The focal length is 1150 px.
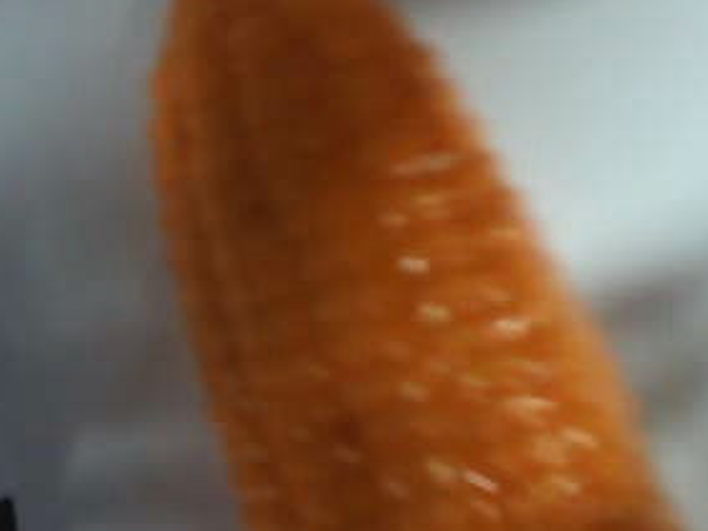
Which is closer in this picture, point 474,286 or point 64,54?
point 474,286

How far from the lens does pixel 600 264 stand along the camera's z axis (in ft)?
0.556

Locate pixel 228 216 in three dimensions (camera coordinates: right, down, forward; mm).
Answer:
(-13, -5, 124)

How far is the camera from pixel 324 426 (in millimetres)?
118

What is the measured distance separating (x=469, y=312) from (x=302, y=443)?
0.022m

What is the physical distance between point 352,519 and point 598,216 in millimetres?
73

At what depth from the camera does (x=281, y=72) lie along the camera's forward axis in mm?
124

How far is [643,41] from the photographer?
0.170 meters

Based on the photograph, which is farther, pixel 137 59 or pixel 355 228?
pixel 137 59

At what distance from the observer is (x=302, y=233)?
119 millimetres

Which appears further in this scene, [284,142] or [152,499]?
[152,499]

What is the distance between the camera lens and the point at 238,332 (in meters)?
0.125

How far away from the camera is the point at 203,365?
133 mm

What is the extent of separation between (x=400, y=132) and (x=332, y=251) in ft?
0.049

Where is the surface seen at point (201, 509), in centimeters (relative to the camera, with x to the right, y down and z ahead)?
(-2.2, 3.5, 16.6)

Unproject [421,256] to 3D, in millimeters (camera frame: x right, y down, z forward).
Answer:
(7, -1, 117)

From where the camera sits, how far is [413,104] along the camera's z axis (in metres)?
0.124

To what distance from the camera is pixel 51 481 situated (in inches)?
6.46

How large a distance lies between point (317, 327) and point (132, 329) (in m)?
0.054

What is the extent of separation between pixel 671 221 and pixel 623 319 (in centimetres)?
1.7
